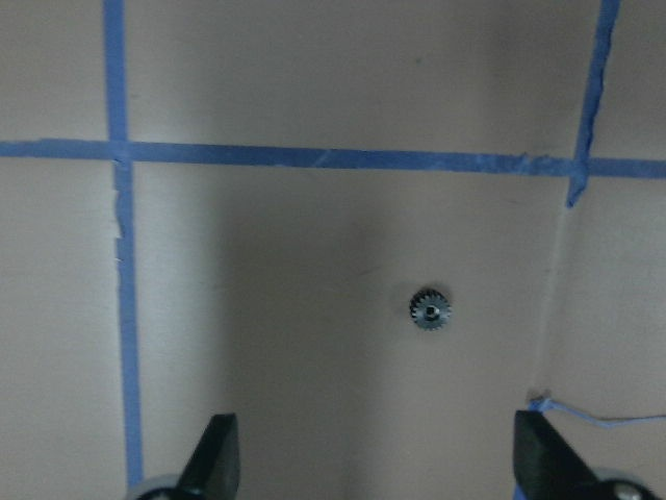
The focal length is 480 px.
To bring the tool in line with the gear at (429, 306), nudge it right.
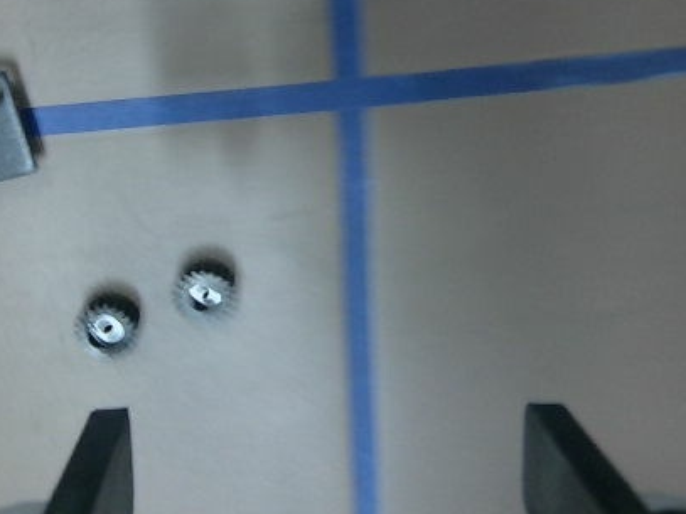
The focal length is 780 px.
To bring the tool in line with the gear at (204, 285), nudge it left.
